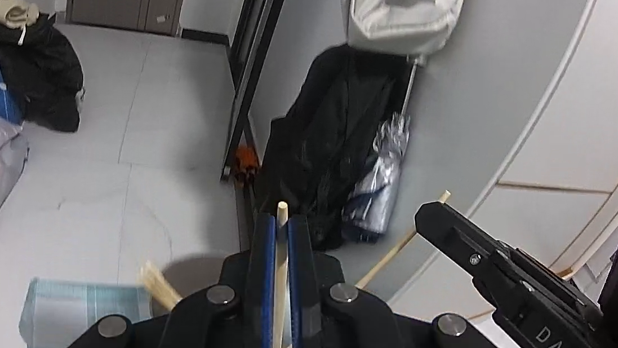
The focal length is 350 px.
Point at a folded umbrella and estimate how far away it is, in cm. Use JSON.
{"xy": [381, 180], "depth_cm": 53.8}
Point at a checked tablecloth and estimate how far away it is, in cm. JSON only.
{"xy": [77, 309], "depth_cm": 36.0}
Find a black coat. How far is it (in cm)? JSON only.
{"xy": [330, 140], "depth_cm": 54.1}
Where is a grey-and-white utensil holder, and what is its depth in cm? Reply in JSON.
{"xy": [190, 267], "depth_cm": 30.2}
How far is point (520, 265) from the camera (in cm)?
15.4
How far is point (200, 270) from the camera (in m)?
0.308
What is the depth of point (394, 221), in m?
0.580
